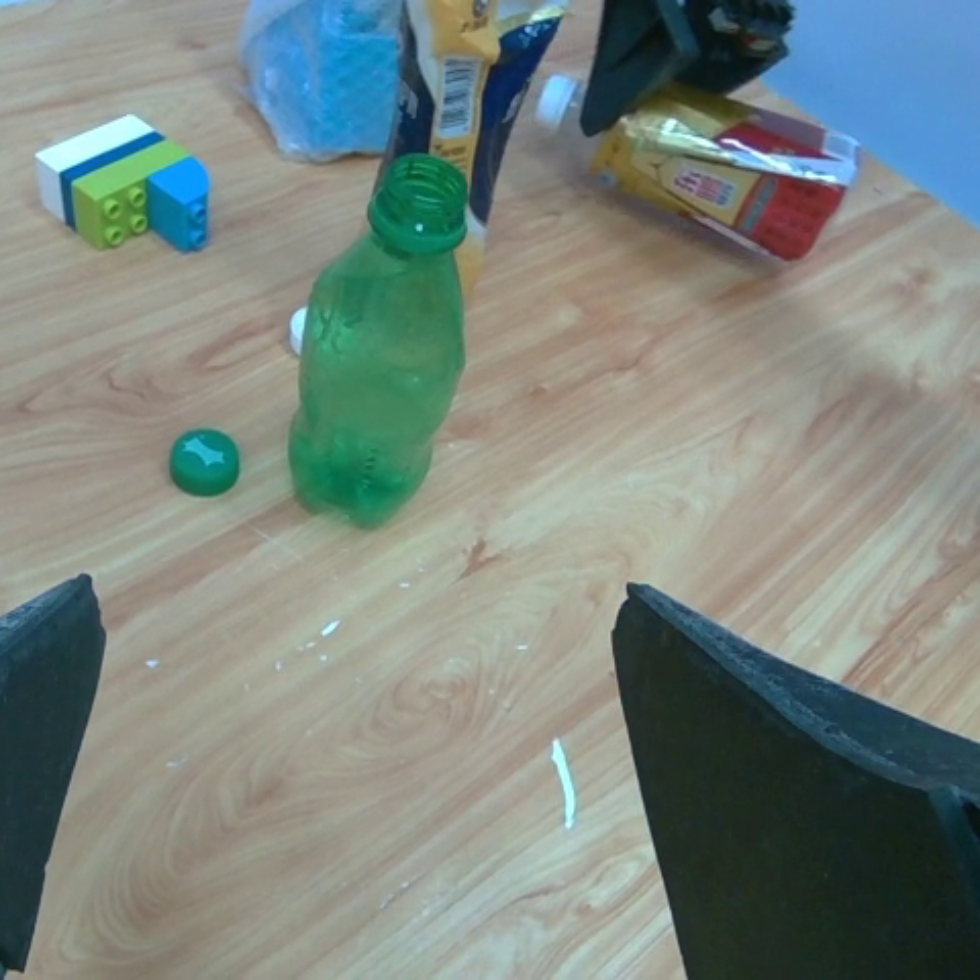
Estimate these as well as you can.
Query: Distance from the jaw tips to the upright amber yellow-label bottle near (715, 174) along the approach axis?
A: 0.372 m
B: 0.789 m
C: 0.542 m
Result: A
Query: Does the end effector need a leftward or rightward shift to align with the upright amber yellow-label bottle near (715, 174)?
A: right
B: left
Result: A
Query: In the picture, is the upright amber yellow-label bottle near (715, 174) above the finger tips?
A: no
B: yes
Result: B
